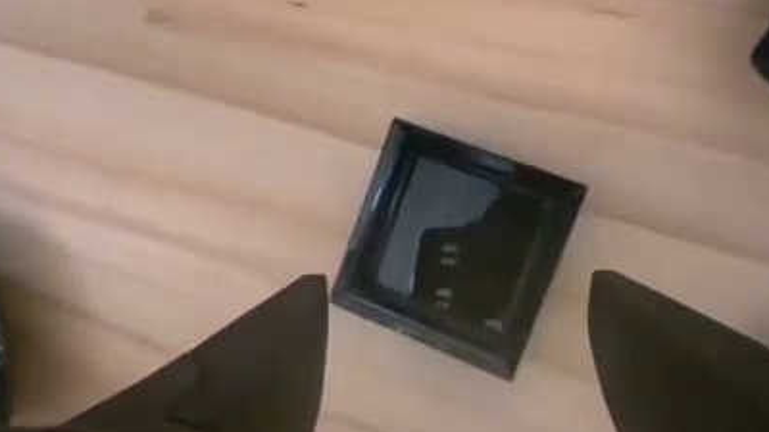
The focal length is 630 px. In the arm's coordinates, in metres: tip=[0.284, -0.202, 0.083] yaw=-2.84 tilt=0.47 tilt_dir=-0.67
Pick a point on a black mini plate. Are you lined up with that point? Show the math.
Black mini plate: pixel (468, 216)
Going straight down, the gripper lands at: (518, 260)
Offset right in the picture ≈ -0.017 m
Offset up in the picture ≈ 0.014 m
Picture right, in the arm's axes = (cos(yaw), sin(yaw)) = (cos(-2.84), sin(-2.84)) = (-0.955, -0.297)
Picture up, in the arm's axes = (-sin(yaw), cos(yaw)) = (0.297, -0.955)
Move = offset right * picture right + offset up * picture up = -0.017 * (-0.955, -0.297) + 0.014 * (0.297, -0.955) = (0.020, -0.008) m
Goal = tip + move = (0.284, -0.202) + (0.020, -0.008) = (0.304, -0.210) m
Length of the move = sqrt(0.020^2 + (-0.008)^2) = 0.022 m
Lined up (within 0.02 m)? 0.022 >= 0.02, so no
